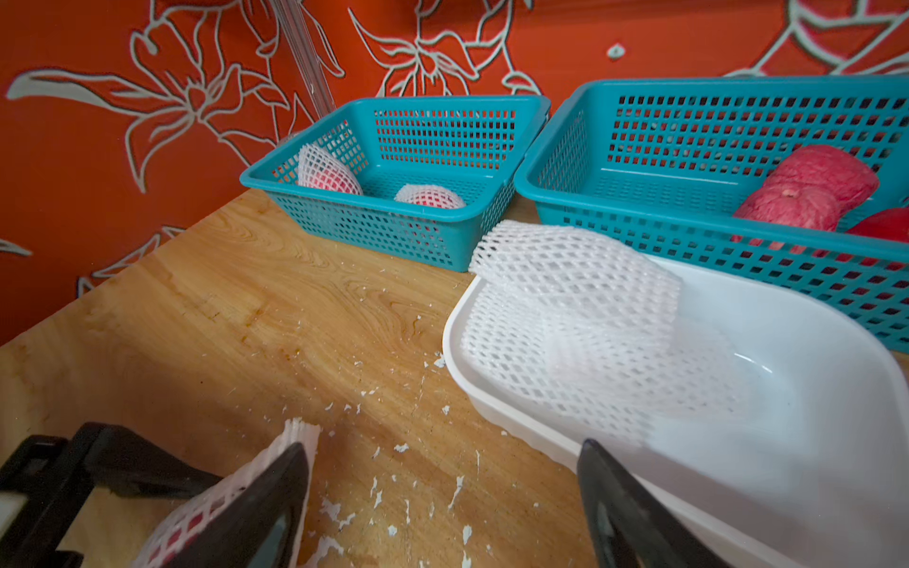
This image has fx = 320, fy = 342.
Please say if the white tray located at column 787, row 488 is on the left or right of the tool.
right
How far away does the white tray sit from the point where this was shot? Report lengths in millimetres.
It's 195 mm away.
